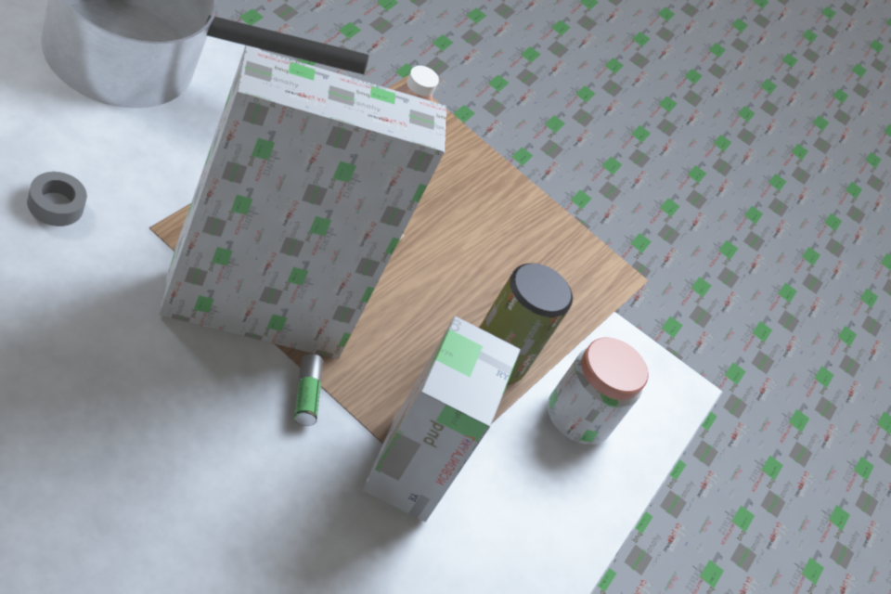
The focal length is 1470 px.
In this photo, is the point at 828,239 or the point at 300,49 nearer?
the point at 300,49

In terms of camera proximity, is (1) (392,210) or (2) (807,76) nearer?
(1) (392,210)

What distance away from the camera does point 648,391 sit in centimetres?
155.7

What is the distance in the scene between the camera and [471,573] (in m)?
1.334

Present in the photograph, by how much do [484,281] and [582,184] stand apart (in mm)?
1543

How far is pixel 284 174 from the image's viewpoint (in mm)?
1243

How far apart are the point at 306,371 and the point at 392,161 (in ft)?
0.836

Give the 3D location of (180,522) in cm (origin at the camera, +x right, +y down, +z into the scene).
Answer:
(-22.7, 19.4, 125.9)

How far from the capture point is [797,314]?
120.57 inches

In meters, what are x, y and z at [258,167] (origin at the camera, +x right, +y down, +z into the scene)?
(-0.158, -0.109, 1.237)

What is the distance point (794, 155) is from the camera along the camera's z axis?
11.201ft

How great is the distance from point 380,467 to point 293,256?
20.4 centimetres

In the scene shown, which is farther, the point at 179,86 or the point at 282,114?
the point at 179,86

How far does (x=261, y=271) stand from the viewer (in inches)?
52.59

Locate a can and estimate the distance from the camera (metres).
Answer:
[528, 313], 1.400 metres

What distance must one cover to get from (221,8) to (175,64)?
1544 mm

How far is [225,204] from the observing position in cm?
127.2

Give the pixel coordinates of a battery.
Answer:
(308, 390)

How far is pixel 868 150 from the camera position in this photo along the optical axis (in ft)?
11.595
